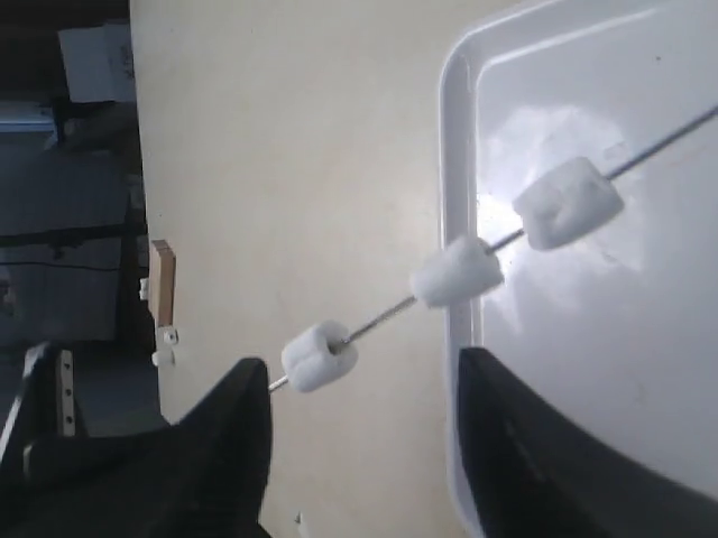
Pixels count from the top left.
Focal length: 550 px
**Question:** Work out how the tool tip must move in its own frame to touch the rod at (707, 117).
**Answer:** Right: 0.115 m, up: 0.049 m, forward: 0.086 m

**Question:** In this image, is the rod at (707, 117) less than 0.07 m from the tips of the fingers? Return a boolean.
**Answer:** False

